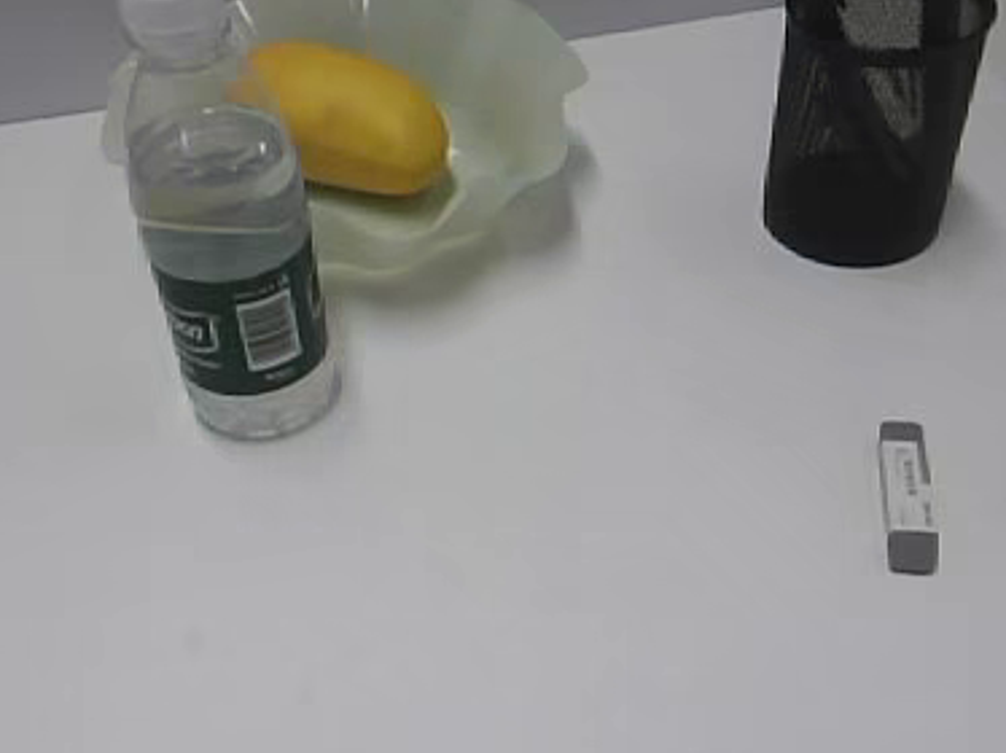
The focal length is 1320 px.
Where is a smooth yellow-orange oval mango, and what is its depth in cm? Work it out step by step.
Location: (367, 125)
Endpoints: (335, 183), (361, 54)
Size in pixels = √((361 − 335)² + (183 − 54)²) = 132 px
Real size ≈ 6.0 cm
Depth = focal length × real size / size in pixels = 1320 × 6.0 / 132 = 60.0 cm
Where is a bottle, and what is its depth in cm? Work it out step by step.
Location: (211, 157)
Endpoints: (135, 210), (302, 180)
Size in pixels = √((302 − 135)² + (210 − 180)²) = 170 px
Real size ≈ 5.5 cm
Depth = focal length × real size / size in pixels = 1320 × 5.5 / 170 = 42.7 cm
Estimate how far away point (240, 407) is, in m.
0.487
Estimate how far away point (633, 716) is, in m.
0.418
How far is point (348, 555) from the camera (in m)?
0.468
